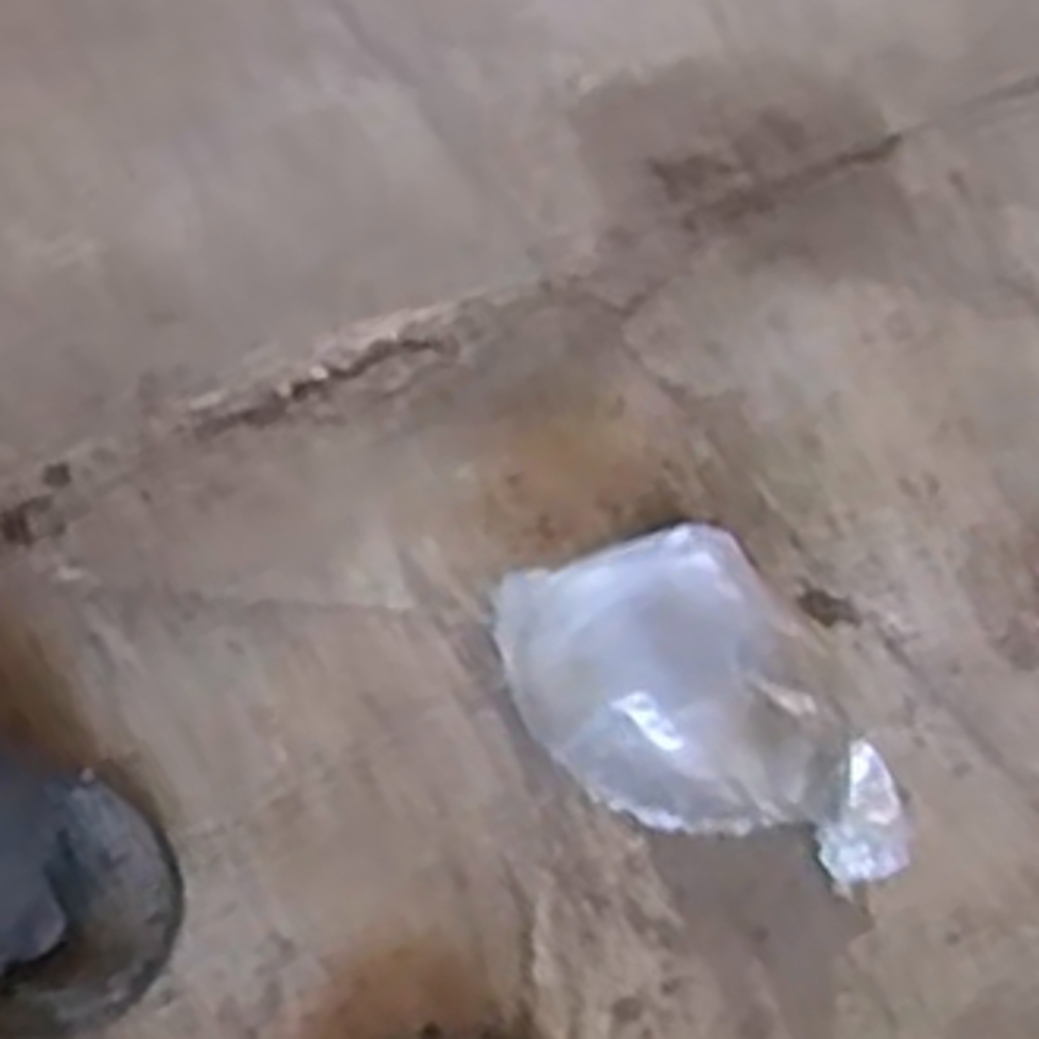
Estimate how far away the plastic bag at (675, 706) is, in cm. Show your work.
Edge pixels: (640, 535), (843, 891)
Real span ≈ 14.2 cm
Span in pixels = √((843 - 640)² + (891 - 535)²) = 410 px
Focal length ≈ 1950 px
Distance from the camera = focal length · real span / span in pixels = 1950 · 14.2 / 410 = 67.5 cm
